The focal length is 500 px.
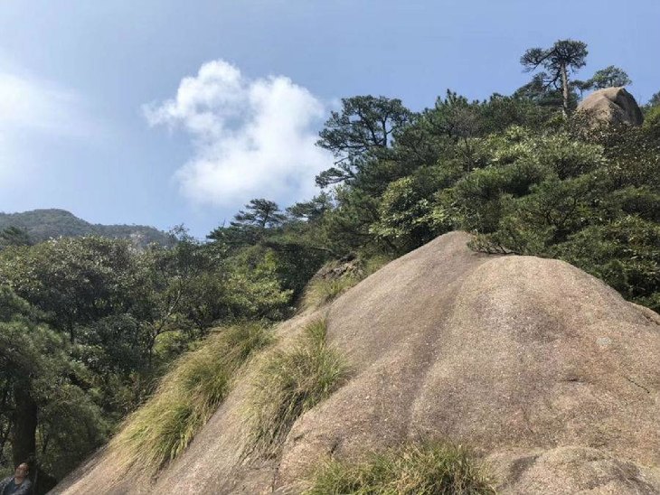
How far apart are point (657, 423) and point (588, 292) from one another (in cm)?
181

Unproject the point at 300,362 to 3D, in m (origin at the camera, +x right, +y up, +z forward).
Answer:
(-0.38, -1.48, 6.40)

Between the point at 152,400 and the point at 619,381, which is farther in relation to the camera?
the point at 152,400

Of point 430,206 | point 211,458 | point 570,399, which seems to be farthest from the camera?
point 430,206

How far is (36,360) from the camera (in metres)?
11.5

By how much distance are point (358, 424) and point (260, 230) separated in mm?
45053

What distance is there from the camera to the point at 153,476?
21.9ft

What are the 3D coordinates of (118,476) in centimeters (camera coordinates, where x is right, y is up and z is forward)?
(-308, -334, 726)

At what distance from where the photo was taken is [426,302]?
7141 millimetres

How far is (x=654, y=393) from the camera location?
475 cm

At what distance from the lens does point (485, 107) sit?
24031 mm

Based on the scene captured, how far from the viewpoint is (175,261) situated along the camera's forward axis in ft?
67.5

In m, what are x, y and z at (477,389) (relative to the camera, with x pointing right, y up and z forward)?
(1.54, -1.48, 5.18)

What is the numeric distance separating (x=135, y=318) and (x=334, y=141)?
25.0 metres

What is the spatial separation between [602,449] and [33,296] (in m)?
15.6

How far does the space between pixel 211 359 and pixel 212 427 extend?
5.77 ft

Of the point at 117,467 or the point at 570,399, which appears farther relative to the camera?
the point at 117,467

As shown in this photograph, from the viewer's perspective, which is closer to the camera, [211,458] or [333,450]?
[333,450]

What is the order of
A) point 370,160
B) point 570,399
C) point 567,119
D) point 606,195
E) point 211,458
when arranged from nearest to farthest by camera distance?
point 570,399 < point 211,458 < point 606,195 < point 567,119 < point 370,160

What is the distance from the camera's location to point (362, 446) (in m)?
4.98

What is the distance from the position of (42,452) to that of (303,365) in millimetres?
14514

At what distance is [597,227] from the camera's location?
30.0 ft

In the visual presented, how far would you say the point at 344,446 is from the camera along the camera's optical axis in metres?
5.03
